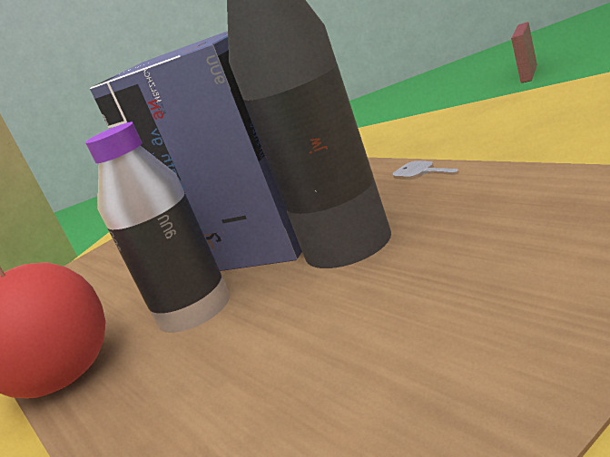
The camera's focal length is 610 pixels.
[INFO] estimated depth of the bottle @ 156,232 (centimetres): 35.5
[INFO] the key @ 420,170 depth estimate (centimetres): 48.1
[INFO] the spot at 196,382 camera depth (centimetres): 32.4
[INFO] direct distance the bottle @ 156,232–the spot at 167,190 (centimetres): 2.5
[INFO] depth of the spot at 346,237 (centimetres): 37.8
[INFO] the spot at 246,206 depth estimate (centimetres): 40.8
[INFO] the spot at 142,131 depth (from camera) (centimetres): 40.6
